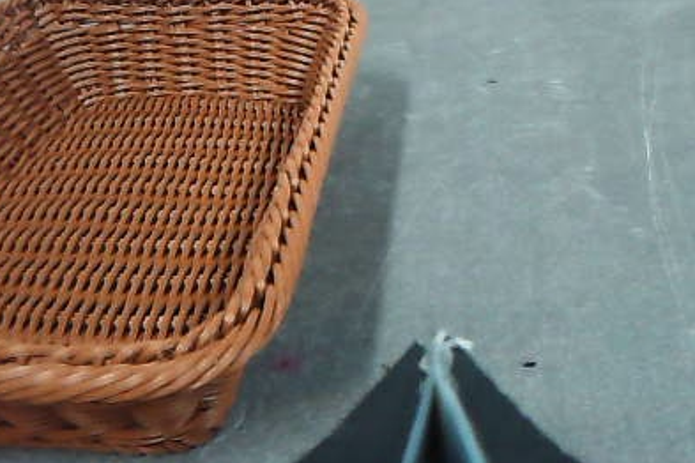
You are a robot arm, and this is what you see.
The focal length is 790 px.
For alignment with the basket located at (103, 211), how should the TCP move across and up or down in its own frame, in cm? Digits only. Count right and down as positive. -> (-14.7, 5.5)
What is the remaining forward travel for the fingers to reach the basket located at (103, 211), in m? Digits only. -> 0.208
